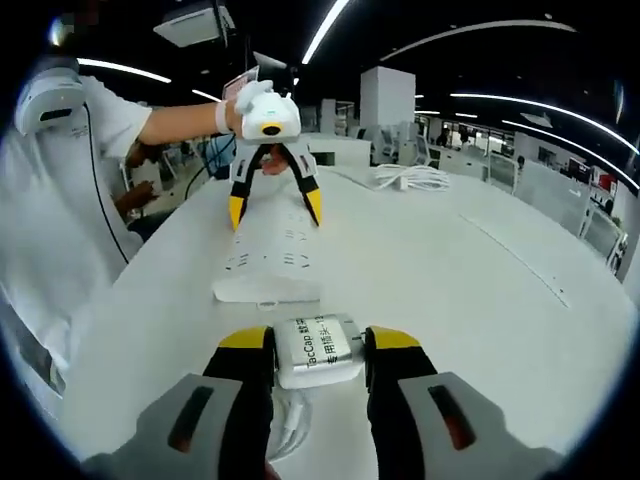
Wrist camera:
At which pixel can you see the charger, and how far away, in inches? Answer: (318, 350), 3.4 inches
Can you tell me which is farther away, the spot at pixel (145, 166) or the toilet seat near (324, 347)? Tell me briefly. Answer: I'd need a view that shows the toilet seat, and this one doesn't.
